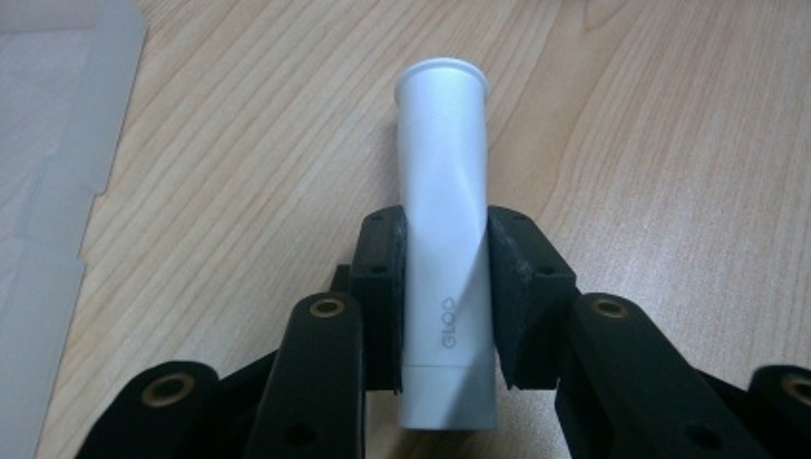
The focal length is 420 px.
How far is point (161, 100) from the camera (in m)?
0.137
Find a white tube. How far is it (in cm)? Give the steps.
Position in the image: (444, 238)
Edges: (443, 58), (448, 429)
Size in pixels = √((448 - 443)² + (429 - 58)²) = 371 px
Actual size ≈ 7.5 cm
Depth = focal length × actual size / size in pixels = 420 × 7.5 / 371 = 8.5 cm
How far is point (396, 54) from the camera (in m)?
0.143
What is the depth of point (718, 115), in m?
0.131
